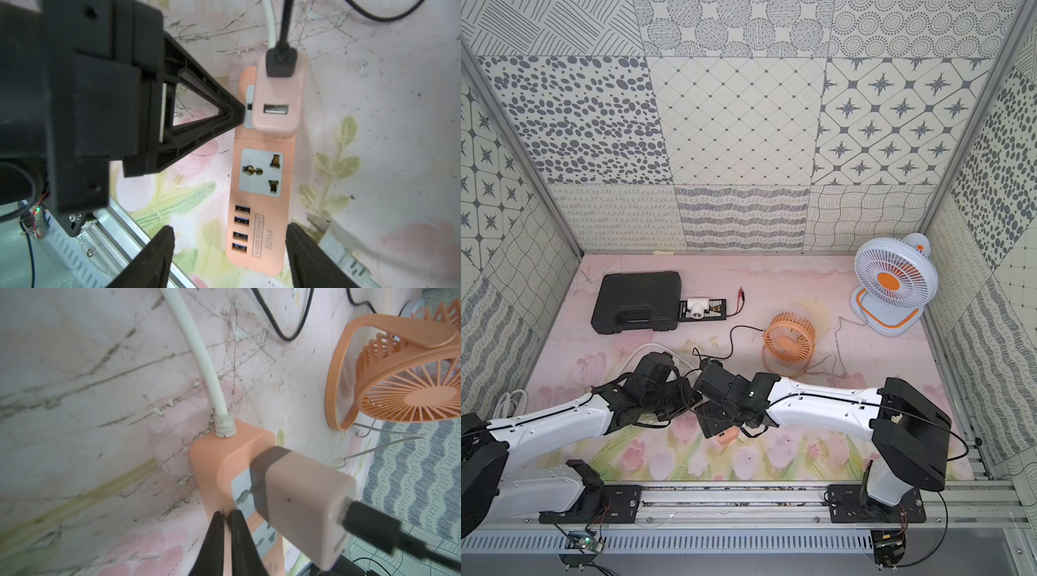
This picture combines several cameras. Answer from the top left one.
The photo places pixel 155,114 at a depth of 7.3 cm.
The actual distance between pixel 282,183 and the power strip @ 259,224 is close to 3.8 cm.
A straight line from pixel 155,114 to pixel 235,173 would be 8.5 cm long.
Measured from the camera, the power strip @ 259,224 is 13.5 cm away.
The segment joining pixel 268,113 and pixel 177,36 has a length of 16.1 cm.
